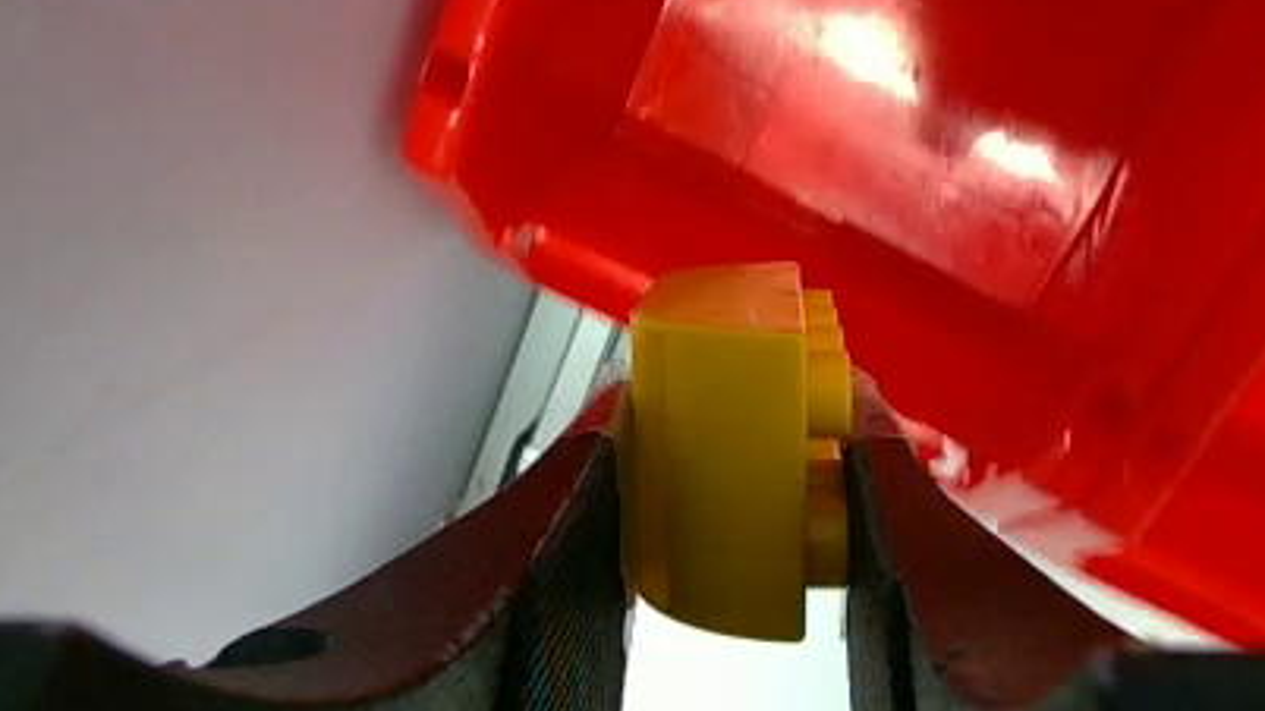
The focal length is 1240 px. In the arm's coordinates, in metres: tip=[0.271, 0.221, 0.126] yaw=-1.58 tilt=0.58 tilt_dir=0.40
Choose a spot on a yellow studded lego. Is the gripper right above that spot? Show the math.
Yellow studded lego: at (737, 366)
Where the gripper would land: (743, 412)
Offset right in the picture ≈ 0.007 m
Offset up in the picture ≈ 0.017 m
Picture right, in the arm's axes = (cos(yaw), sin(yaw)) = (cos(-1.58), sin(-1.58)) = (-0.009, -1.000)
Picture up, in the arm's axes = (-sin(yaw), cos(yaw)) = (1.000, -0.009)
Move = offset right * picture right + offset up * picture up = 0.007 * (-0.009, -1.000) + 0.017 * (1.000, -0.009) = (0.017, -0.007) m
Goal = tip + move = (0.271, 0.221) + (0.017, -0.007) = (0.288, 0.214) m
Length of the move = sqrt(0.017^2 + (-0.007)^2) = 0.018 m
Lined up (within 0.02 m)? 0.018 < 0.02, so yes
